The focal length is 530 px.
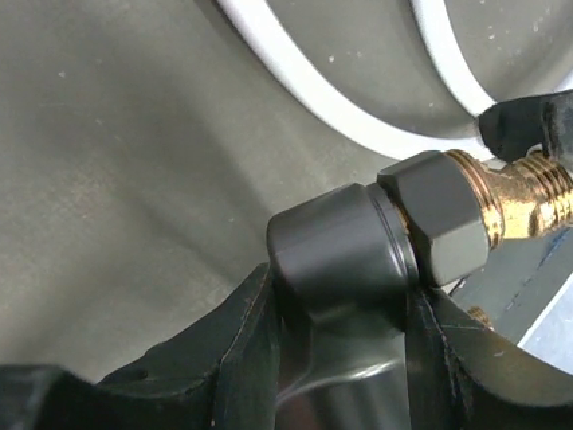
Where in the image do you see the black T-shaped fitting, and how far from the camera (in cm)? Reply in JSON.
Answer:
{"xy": [442, 217], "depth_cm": 11.0}

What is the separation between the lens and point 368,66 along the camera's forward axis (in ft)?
0.793

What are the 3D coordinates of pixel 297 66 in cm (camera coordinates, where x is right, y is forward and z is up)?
(0.5, 20.6, 5.8)

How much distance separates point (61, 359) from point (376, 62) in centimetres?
18.4

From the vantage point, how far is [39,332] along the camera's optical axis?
203mm

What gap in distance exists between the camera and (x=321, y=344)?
12.8 centimetres

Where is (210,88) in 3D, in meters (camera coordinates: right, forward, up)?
(-0.029, 0.205, 0.049)

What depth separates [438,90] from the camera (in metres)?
0.272

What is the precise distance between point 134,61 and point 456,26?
0.545 feet

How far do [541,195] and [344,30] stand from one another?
0.137m

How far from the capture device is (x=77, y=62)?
177mm

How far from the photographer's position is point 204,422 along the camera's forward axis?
6.6 cm

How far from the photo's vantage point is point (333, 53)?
0.229 meters

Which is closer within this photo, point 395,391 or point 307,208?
point 307,208

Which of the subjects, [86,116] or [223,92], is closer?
[86,116]

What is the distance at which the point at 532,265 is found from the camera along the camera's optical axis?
0.391 metres

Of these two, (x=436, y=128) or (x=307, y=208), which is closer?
(x=307, y=208)

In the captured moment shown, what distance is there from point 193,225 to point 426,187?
0.425 ft
